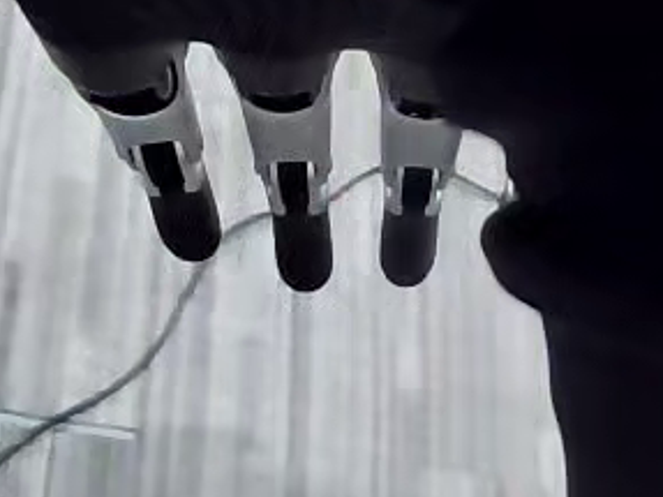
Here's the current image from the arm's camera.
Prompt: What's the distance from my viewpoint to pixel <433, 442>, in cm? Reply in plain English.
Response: The distance from the camera to pixel <433, 442> is 78.6 centimetres.

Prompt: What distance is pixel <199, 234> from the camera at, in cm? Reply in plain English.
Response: Pixel <199, 234> has a depth from the camera of 19.4 centimetres.

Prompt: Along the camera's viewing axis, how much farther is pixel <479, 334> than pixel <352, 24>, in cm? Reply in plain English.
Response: Along the optical axis, pixel <479, 334> is offset behind pixel <352, 24> by 80.0 centimetres.

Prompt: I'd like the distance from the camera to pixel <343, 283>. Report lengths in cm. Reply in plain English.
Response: Measured from the camera, pixel <343, 283> is 81.1 centimetres away.

